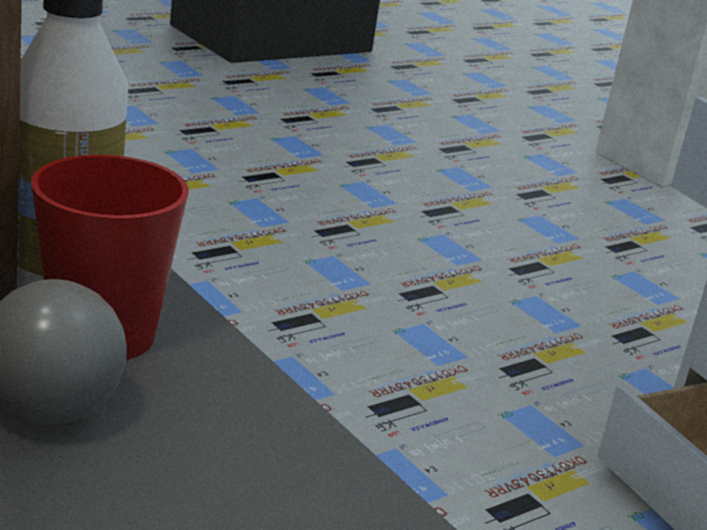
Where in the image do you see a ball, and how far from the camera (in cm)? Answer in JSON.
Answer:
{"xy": [58, 352], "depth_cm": 52.9}

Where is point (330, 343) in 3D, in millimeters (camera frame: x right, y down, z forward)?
(-39, 129, 2005)

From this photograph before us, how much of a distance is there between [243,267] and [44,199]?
1627 millimetres

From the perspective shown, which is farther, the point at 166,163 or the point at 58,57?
the point at 166,163

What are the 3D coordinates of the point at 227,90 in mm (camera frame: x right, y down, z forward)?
(-316, -439, 3048)

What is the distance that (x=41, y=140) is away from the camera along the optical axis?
62.6 cm

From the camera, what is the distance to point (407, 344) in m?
2.039

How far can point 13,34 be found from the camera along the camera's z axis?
58.7cm

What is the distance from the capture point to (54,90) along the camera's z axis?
2.018ft

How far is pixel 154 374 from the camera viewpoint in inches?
24.30

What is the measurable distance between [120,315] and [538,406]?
1.391 m

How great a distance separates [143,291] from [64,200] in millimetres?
69

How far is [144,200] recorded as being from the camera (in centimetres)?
64.0

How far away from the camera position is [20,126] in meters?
0.630

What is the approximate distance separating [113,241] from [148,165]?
0.228 feet

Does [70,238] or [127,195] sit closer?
[70,238]

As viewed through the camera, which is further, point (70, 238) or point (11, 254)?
point (11, 254)

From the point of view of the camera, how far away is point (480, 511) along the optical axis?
165.7 cm
